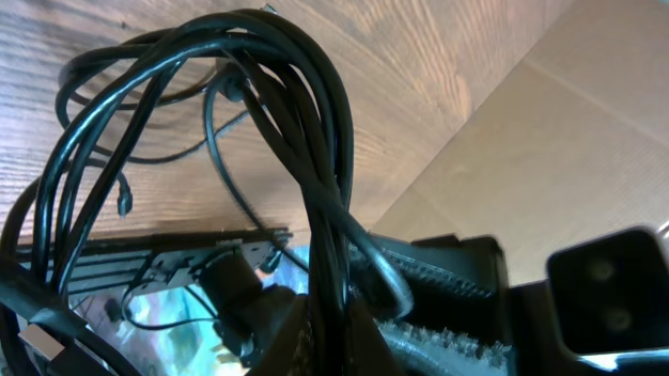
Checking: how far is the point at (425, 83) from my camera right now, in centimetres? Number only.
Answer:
54.3
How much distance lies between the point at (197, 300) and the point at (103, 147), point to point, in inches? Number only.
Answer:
8.9
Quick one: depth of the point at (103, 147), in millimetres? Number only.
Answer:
254
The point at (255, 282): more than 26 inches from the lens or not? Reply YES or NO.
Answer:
NO
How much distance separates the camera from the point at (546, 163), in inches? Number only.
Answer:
29.7
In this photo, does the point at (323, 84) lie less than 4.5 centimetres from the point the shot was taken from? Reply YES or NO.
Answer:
NO
